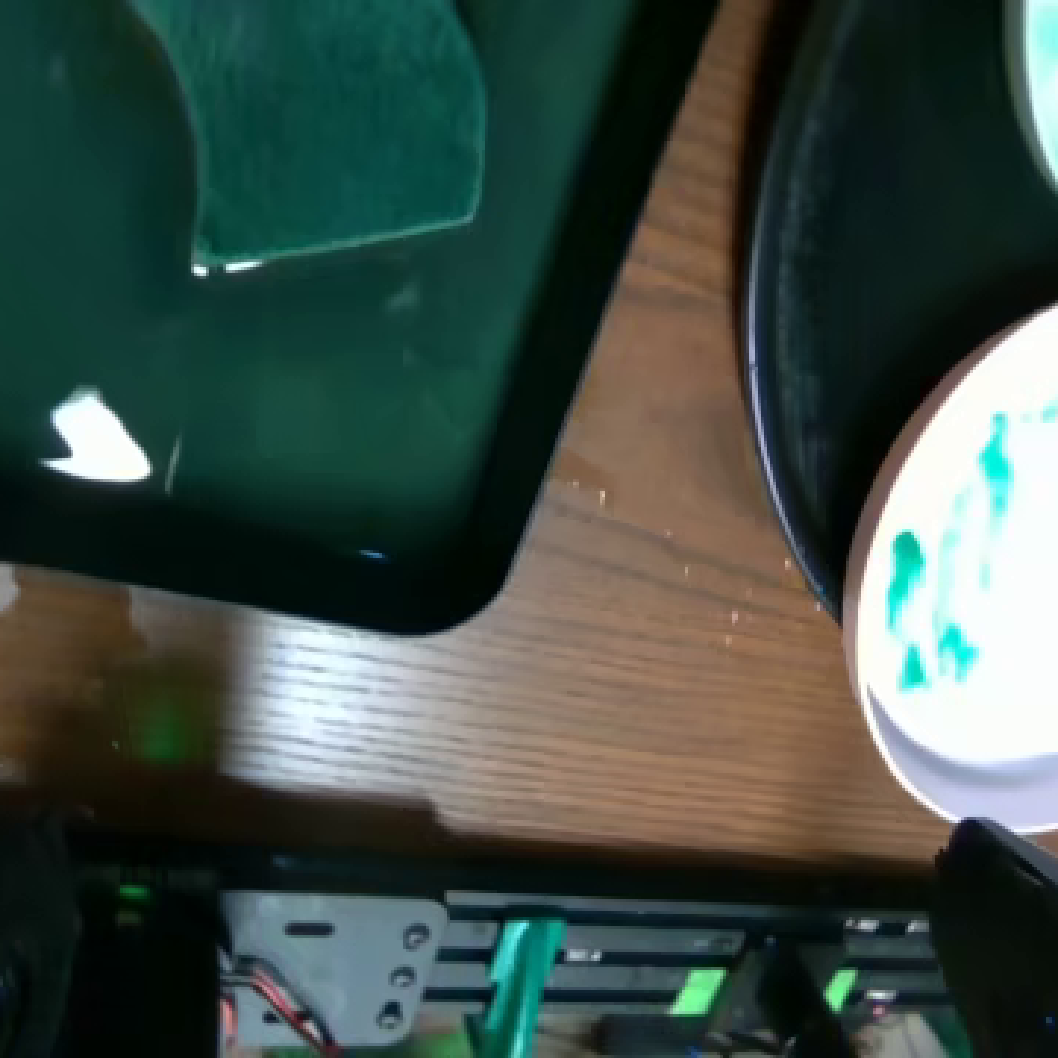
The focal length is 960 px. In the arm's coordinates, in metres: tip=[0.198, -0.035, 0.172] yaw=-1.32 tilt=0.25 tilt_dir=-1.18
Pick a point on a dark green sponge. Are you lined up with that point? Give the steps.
Dark green sponge: at (330, 83)
Going straight down, the gripper lands at: (335, 387)
Offset right in the picture ≈ 0.001 m
Offset up in the picture ≈ 0.073 m
Picture right, in the arm's axes = (cos(yaw), sin(yaw)) = (cos(-1.32), sin(-1.32)) = (0.248, -0.969)
Picture up, in the arm's axes = (-sin(yaw), cos(yaw)) = (0.969, 0.248)
Move = offset right · picture right + offset up · picture up = 0.001 · (0.248, -0.969) + 0.073 · (0.969, 0.248) = (0.071, 0.017) m
New position = tip + move = (0.198, -0.035) + (0.071, 0.017) = (0.269, -0.018) m
Distance to move = √(0.071² + 0.017²) = 0.073 m
Lined up (within 0.02 m)? 0.073 ≥ 0.02, so no
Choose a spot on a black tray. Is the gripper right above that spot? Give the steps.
Black tray: at (918, 239)
Going straight down, the gripper lands at: (335, 387)
Offset right in the picture ≈ 0.168 m
Offset up in the picture ≈ 0.035 m
Picture right, in the arm's axes = (cos(yaw), sin(yaw)) = (cos(-1.32), sin(-1.32)) = (0.248, -0.969)
Picture up, in the arm's axes = (-sin(yaw), cos(yaw)) = (0.969, 0.248)
Move = offset right · picture right + offset up · picture up = 0.168 · (0.248, -0.969) + 0.035 · (0.969, 0.248) = (0.076, -0.154) m
New position = tip + move = (0.198, -0.035) + (0.076, -0.154) = (0.274, -0.189) m
Distance to move = √(0.076² + (-0.154)²) = 0.172 m
Lined up (within 0.02 m)? 0.172 ≥ 0.02, so no
